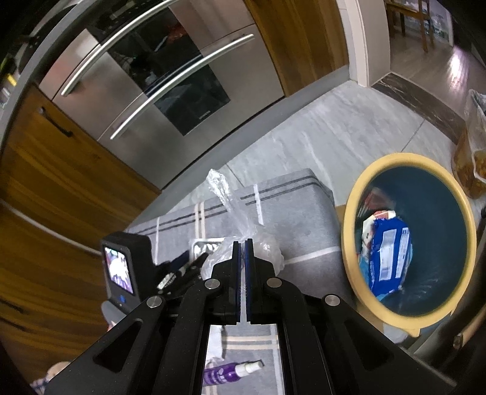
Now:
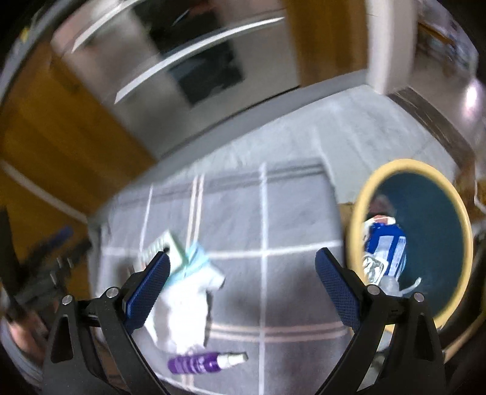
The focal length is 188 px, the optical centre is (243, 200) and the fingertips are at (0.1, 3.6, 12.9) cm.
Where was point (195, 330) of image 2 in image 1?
[213, 344]
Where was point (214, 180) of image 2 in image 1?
[214, 204]
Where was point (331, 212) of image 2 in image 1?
[324, 220]
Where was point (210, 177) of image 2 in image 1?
[209, 202]
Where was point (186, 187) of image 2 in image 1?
[189, 213]
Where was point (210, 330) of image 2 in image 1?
[227, 343]
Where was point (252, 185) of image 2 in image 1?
[249, 204]
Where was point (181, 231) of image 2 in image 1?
[189, 256]
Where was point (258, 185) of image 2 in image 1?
[254, 204]
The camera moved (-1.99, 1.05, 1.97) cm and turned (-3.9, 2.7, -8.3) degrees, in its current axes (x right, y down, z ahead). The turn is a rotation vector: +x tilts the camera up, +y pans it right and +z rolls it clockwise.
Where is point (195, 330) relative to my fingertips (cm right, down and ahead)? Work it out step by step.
In image 1: (213, 344)
Lens distortion: too large to triangulate
Depth by eye ≈ 23.1 cm
Right of the camera ≈ -7.4 cm
Down from the camera ≈ 19.9 cm
Offset = (right, down, depth) - fingertips = (-7.4, 19.9, 23.1) - (0.1, 3.6, 12.9) = (-7.5, 16.3, 10.2) cm
If I closed now, would that point be between the fingertips? no
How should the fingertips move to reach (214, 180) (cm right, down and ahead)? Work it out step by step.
In image 1: (214, 204)
Lens distortion: small
Corrected for the turn = (214, 204) rotated by (3.9, -2.7, 8.3) degrees = (205, 186)
Disparity in x = 205 - 214 = -9 px, too small to triangulate
Depth by eye ≈ 33.6 cm
Right of the camera ≈ -5.1 cm
Down from the camera ≈ -3.7 cm
Offset = (right, down, depth) - fingertips = (-5.1, -3.7, 33.6) - (0.1, 3.6, 12.9) = (-5.2, -7.3, 20.7) cm
If I closed now, would that point be between the fingertips? no
